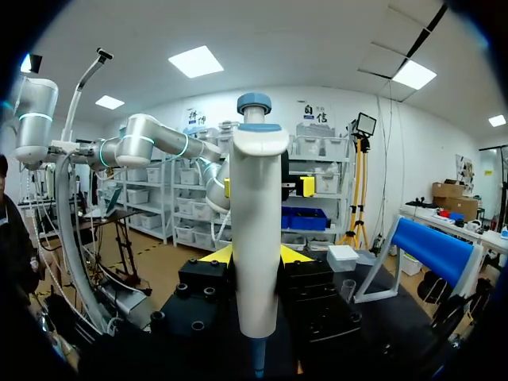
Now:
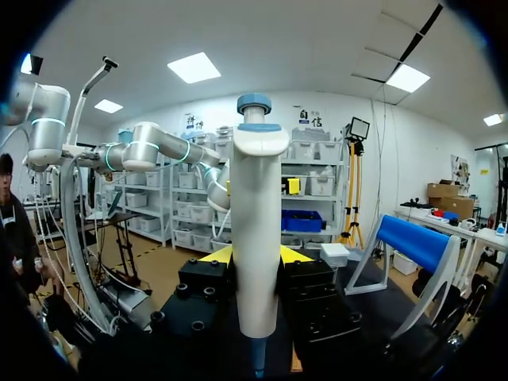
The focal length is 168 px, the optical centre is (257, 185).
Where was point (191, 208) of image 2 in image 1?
[193, 205]
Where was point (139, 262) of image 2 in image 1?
[139, 260]
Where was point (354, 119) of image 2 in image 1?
[361, 115]
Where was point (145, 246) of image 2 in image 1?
[146, 243]
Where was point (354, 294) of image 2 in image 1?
[364, 302]
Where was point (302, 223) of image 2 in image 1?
[306, 221]
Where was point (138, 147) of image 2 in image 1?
[131, 141]
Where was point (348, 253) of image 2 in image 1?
[356, 256]
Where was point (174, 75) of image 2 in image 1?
[175, 69]
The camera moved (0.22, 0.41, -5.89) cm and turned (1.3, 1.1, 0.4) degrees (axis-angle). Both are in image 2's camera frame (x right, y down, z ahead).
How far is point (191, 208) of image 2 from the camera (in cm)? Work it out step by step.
Same point in image 1: (193, 205)
Lens distortion: small
Without the rotation = (193, 205) rotated by (-1.3, -1.1, -0.4) degrees = (189, 210)
Disparity in x = 189 - 191 = -2 px, too small to triangulate
Estimated depth ≈ 205.5 cm
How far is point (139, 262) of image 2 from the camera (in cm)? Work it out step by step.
Same point in image 1: (139, 260)
Lens distortion: too large to triangulate
Estimated depth ≈ 162.5 cm
